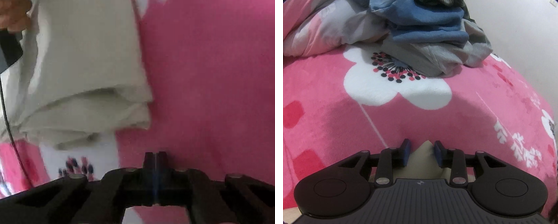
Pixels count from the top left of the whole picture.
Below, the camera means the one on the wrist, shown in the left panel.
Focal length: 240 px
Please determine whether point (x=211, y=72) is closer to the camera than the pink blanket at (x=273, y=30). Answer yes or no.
No.
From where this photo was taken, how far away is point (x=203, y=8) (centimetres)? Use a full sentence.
Point (x=203, y=8) has a depth from the camera of 13.2 cm.
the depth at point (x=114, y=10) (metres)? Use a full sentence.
The camera is separated from point (x=114, y=10) by 0.180 m.
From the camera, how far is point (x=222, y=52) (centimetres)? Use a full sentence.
The camera is separated from point (x=222, y=52) by 13.0 cm.
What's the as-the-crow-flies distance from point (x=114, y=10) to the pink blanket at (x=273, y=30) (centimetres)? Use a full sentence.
From point (x=114, y=10) to the pink blanket at (x=273, y=30) it is 12.0 cm.
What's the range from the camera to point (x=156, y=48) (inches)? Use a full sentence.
The camera is separated from point (x=156, y=48) by 6.5 in.
